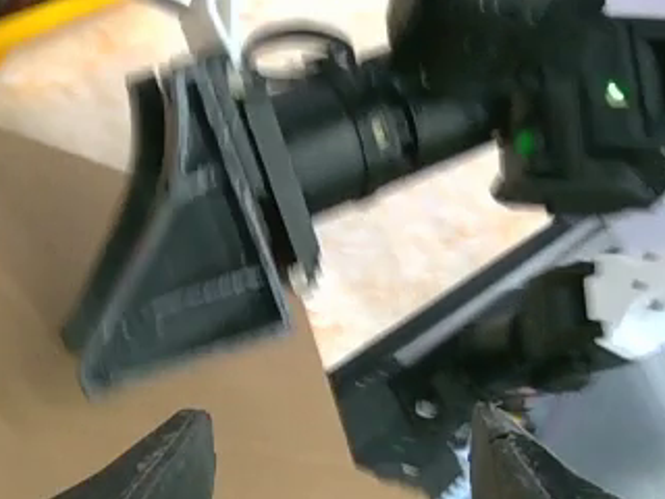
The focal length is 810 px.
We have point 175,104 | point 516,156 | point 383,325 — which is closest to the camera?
point 175,104

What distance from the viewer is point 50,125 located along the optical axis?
1.707ft

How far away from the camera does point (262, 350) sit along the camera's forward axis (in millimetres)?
433

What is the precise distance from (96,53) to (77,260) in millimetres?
209

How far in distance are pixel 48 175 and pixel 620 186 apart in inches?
11.39

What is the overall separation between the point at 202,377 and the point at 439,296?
1.133 feet

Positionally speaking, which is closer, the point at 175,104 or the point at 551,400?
the point at 175,104

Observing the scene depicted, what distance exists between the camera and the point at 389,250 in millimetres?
681

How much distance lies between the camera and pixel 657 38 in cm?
34.6

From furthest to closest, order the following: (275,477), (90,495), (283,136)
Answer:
1. (275,477)
2. (283,136)
3. (90,495)

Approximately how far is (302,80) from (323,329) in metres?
0.307

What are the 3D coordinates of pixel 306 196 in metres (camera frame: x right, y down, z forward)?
(-0.010, -0.020, 0.317)

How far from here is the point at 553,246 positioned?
0.829m

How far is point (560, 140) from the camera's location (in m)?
0.325

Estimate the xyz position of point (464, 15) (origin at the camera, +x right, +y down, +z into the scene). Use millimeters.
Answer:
(44, -77, 276)

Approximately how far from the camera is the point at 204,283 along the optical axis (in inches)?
11.60

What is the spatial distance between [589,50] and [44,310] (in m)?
0.265

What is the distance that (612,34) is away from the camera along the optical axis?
34.0cm

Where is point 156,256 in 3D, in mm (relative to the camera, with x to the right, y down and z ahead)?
(-62, 3, 287)

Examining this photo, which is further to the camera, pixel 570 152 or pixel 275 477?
pixel 275 477

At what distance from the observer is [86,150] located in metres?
0.530

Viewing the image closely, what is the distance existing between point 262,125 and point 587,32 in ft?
0.397

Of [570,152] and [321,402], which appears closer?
[570,152]
